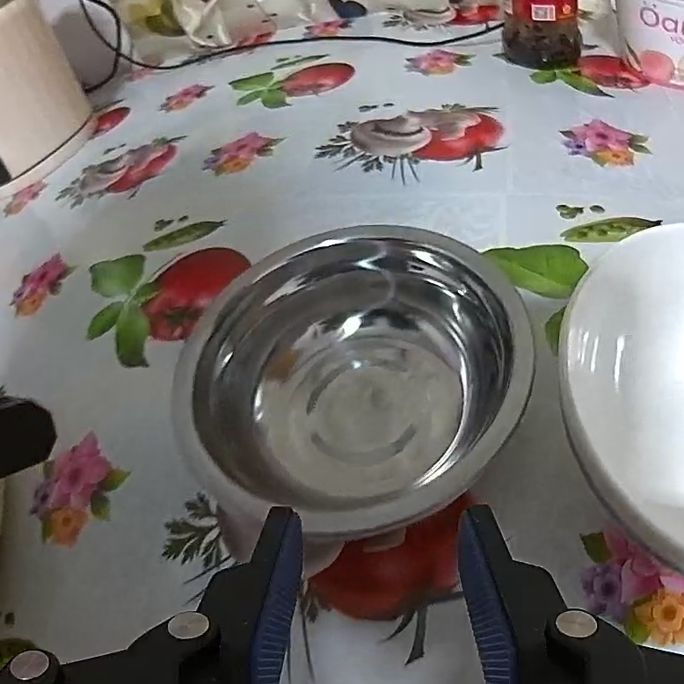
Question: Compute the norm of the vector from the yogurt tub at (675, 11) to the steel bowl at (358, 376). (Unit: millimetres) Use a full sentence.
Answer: The estimated distance from the steel bowl at (358, 376) to the yogurt tub at (675, 11) is 336 mm.

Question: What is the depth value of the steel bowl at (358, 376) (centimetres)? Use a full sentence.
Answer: The steel bowl at (358, 376) sits 22.5 cm from the camera.

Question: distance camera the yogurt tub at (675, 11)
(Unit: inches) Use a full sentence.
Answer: The camera is separated from the yogurt tub at (675, 11) by 10.5 in.

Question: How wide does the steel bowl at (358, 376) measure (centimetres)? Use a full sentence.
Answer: To fit around the steel bowl at (358, 376), the fingers should spread 12.6 cm.

